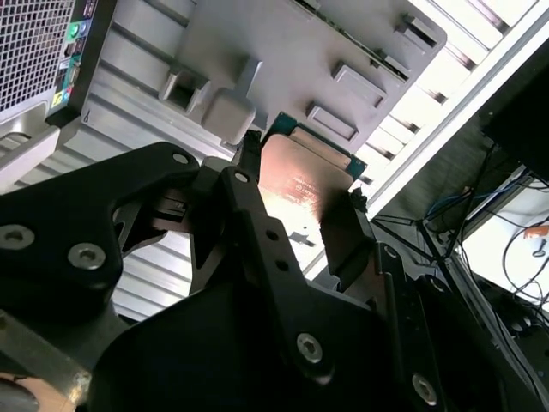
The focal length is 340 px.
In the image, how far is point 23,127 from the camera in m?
0.296

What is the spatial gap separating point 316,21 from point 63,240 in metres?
0.318

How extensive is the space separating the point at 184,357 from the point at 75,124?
0.377 m

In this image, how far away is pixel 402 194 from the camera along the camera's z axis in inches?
56.29

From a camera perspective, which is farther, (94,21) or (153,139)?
(153,139)

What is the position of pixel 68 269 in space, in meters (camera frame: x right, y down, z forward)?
(-0.036, 0.012, 0.059)

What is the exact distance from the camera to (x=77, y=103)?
0.352 m

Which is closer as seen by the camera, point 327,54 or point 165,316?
point 165,316

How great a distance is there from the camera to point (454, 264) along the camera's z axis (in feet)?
3.769

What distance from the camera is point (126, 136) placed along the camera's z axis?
1.284ft

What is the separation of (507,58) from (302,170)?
1.057 feet

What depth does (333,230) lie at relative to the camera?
0.147 m

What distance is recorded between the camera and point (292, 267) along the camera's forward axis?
79mm

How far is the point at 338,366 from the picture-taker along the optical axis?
0.217 ft

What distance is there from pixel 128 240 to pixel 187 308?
0.135 feet

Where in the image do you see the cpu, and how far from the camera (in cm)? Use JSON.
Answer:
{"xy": [301, 184], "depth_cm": 14.8}

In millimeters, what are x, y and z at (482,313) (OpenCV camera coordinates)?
(673, 351, 1082)

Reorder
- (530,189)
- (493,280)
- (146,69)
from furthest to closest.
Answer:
(493,280), (530,189), (146,69)
